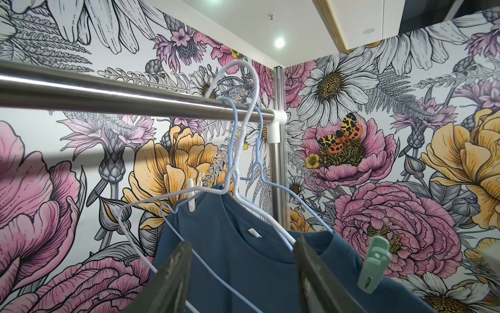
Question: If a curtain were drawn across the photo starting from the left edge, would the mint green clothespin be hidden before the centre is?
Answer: No.

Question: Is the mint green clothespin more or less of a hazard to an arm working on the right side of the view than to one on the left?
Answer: More.

